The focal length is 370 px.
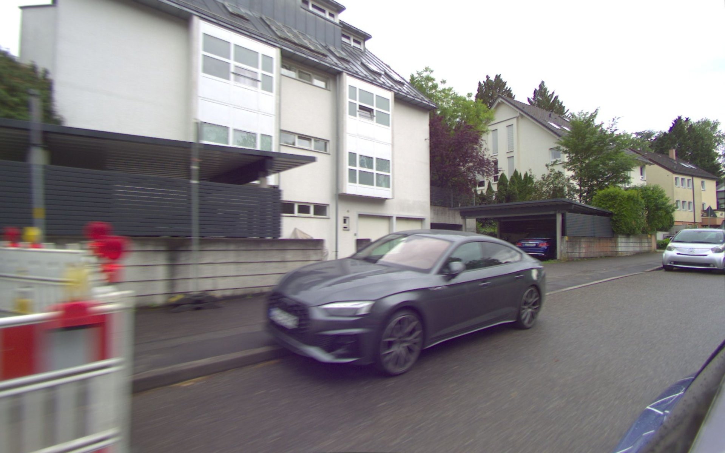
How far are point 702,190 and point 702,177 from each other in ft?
5.19

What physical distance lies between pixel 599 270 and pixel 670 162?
146 ft

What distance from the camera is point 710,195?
46.3 m

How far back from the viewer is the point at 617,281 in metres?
10.3

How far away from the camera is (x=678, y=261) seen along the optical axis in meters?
13.1

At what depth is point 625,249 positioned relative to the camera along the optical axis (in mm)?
19225

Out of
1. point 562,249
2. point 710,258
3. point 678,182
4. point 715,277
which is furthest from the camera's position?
point 678,182

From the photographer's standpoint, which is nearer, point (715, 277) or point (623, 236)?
point (715, 277)

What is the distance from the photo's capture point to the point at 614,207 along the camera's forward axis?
1906 cm

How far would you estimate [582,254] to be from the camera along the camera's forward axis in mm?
16517

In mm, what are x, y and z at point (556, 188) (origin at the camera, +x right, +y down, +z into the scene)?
(13362, -2173, 25197)

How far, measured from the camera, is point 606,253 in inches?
704

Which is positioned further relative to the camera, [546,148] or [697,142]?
[697,142]

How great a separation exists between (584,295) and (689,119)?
97.5 metres

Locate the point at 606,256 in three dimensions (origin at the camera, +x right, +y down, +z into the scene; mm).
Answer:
(11683, 1541, 17573)

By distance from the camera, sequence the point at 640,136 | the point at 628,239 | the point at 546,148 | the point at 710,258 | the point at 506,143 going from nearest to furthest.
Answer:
the point at 710,258
the point at 628,239
the point at 546,148
the point at 506,143
the point at 640,136

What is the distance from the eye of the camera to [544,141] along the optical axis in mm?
30962

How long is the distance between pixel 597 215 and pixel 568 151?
7.93 meters

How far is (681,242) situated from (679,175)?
39.9 metres

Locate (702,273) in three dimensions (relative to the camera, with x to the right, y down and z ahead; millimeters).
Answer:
(11157, 1592, 12126)

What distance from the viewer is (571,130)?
23770 mm

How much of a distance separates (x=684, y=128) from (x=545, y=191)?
76.7 m

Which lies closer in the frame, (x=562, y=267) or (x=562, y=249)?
(x=562, y=267)
